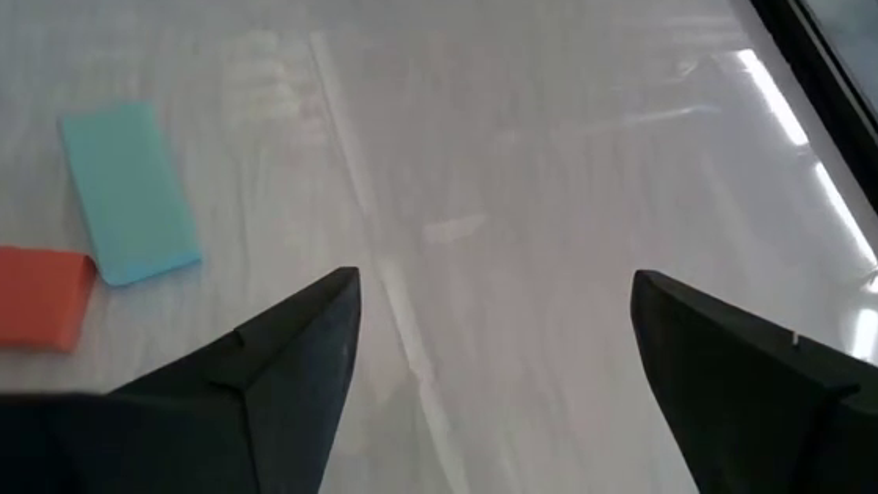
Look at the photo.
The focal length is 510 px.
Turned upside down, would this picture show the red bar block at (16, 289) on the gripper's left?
no
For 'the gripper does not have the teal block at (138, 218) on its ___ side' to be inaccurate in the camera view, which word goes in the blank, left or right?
left
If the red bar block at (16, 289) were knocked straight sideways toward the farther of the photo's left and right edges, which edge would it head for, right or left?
right
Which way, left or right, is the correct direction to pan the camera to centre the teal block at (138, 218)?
left
